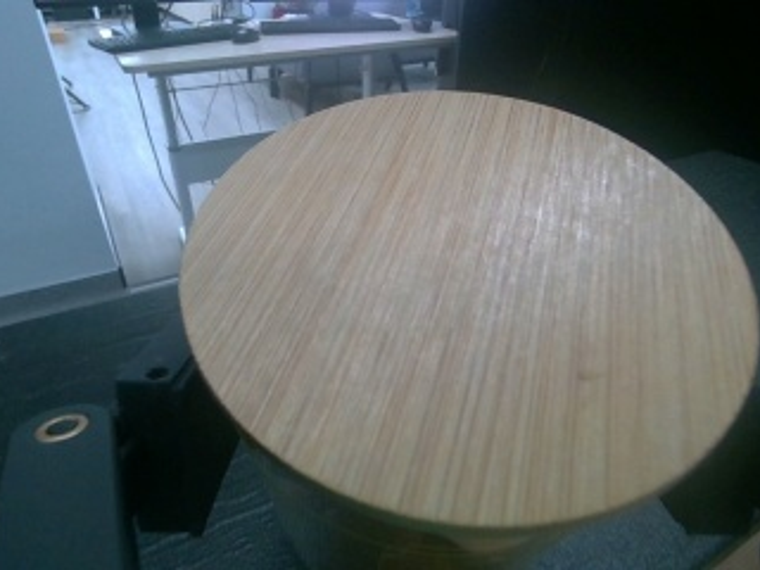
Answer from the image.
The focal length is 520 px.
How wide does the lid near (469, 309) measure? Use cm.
7.9
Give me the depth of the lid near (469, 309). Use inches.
2.8
